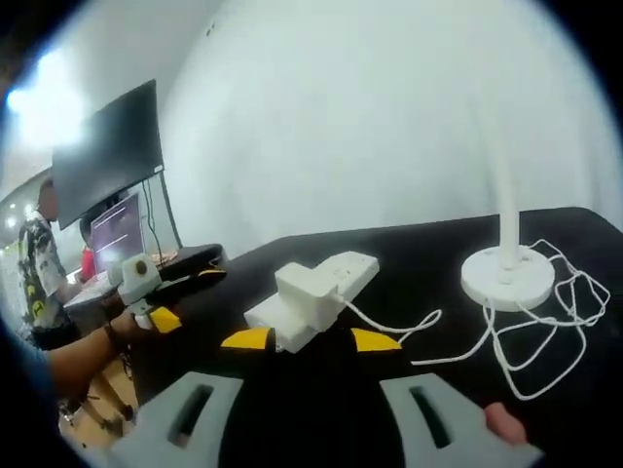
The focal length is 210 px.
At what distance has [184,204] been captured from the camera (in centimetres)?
179.3

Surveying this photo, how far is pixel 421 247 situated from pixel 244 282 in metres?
0.397

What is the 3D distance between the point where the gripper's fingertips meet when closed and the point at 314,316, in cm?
6.7

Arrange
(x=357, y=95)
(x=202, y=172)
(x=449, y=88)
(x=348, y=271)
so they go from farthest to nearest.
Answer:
1. (x=202, y=172)
2. (x=357, y=95)
3. (x=449, y=88)
4. (x=348, y=271)

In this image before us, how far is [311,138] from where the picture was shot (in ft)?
2.192

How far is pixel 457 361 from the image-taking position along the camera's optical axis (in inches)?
4.56

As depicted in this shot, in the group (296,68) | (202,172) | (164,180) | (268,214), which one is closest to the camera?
(296,68)

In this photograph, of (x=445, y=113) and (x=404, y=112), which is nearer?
(x=445, y=113)

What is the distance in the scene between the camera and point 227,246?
1.382 m

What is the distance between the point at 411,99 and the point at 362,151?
0.730ft

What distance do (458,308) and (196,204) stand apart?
183.6 cm

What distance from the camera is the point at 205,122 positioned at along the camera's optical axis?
3.574 feet

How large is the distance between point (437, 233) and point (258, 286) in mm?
414

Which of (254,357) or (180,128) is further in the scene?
(180,128)

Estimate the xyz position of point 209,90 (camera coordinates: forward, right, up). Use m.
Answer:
(0.968, -0.663, 0.941)

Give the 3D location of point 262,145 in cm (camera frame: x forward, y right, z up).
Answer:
(83.3, -22.0, 39.6)

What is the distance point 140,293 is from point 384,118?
2.238 ft

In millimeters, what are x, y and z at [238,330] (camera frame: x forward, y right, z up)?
(265, -107, -138)

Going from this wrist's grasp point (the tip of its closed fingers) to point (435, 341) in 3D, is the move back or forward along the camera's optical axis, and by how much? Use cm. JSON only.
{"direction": "forward", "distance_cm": 2.2}

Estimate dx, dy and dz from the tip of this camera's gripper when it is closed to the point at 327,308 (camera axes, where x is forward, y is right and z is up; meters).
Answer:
(0.056, 0.003, -0.013)

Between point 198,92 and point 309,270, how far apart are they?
1606 millimetres

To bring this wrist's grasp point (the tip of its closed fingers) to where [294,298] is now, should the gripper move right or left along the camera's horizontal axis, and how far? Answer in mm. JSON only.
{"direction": "left", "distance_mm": 29}

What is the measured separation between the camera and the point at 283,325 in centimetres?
20.7

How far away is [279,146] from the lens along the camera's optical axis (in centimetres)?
77.4

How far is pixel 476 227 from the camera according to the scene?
1.163 ft

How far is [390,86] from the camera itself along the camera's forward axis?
0.437m

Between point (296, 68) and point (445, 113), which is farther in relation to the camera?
point (296, 68)
